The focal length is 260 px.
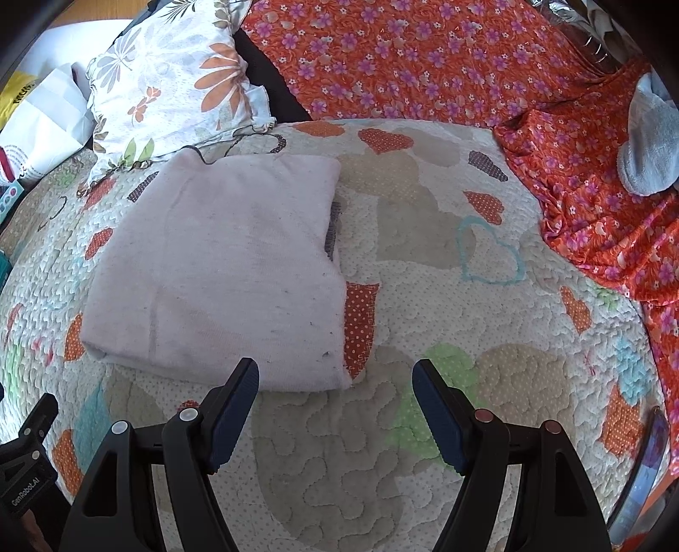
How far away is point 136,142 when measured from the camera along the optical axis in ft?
1.074

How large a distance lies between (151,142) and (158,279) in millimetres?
387

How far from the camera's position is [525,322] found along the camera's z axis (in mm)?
195

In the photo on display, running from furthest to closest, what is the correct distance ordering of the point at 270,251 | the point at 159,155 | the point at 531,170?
the point at 159,155
the point at 531,170
the point at 270,251

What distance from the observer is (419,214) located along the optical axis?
26.7 centimetres

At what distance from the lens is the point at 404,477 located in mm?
129

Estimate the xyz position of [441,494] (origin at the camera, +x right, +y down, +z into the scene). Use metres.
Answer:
(0.069, 0.130, 0.120)

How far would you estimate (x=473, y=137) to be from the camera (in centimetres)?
40.0

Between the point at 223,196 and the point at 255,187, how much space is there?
3.3 cm

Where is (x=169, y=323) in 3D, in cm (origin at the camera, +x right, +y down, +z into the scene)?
(-11.1, 2.0, 14.9)

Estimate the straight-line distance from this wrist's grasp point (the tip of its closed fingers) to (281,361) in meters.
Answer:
0.037

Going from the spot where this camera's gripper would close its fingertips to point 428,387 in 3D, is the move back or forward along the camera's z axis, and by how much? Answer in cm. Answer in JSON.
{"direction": "back", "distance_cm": 3.9}

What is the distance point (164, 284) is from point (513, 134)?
1.904 ft

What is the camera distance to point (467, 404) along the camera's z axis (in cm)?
7.5

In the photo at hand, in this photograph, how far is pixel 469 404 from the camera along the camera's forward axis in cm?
7.5

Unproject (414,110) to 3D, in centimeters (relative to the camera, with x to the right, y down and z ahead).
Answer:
(16.2, -37.3, 41.9)

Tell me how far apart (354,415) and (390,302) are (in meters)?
0.093

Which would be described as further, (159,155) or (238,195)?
(159,155)

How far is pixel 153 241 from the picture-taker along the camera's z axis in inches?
6.84

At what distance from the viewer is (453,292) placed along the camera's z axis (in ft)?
0.704

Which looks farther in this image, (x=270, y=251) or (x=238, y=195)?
(x=238, y=195)

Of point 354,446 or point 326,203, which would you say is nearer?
point 354,446

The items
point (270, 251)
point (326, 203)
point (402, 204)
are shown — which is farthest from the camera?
point (402, 204)

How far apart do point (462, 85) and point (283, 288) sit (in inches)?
20.97

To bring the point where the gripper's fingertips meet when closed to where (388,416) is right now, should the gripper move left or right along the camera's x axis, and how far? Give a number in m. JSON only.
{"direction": "right", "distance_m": 0.034}

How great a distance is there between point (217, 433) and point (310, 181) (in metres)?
0.238

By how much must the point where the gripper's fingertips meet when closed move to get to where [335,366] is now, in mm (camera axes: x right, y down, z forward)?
(-1, 4, 12)
